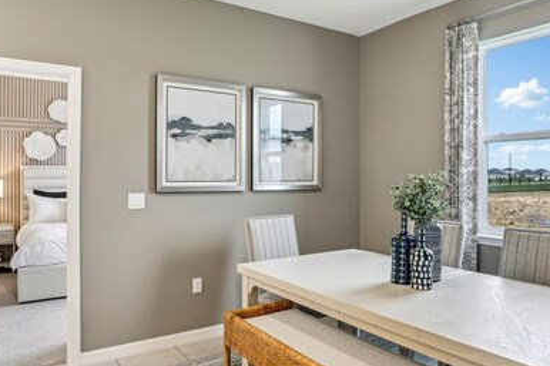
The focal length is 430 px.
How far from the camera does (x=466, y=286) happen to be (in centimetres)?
205

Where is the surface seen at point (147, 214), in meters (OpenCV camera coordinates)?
(-0.96, 0.24, 3.31)

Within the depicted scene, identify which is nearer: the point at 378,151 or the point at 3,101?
the point at 378,151

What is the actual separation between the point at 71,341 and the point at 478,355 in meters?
2.70

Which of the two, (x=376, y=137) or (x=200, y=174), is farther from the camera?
(x=376, y=137)

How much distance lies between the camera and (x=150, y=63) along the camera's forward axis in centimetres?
330

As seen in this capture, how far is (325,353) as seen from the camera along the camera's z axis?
74.2 inches

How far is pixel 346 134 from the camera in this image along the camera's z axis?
4350 mm

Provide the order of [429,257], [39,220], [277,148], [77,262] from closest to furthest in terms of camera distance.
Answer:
[429,257]
[77,262]
[277,148]
[39,220]

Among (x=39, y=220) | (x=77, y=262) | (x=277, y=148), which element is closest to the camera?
(x=77, y=262)

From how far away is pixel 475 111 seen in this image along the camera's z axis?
3.22 meters

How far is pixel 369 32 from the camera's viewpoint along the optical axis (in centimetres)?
426

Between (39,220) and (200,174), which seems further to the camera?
(39,220)

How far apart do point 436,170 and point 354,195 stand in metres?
1.02

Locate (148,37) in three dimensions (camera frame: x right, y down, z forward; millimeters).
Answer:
(-946, -1102, 3296)

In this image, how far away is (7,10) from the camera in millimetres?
2840

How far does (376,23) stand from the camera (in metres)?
4.02

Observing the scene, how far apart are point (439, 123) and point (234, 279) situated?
2194 mm

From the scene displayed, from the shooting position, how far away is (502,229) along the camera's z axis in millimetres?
3167

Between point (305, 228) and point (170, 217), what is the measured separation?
131cm

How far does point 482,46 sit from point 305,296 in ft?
8.25

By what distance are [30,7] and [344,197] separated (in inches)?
118

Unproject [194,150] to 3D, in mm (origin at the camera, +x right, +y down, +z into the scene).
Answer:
(-638, -264, 3479)
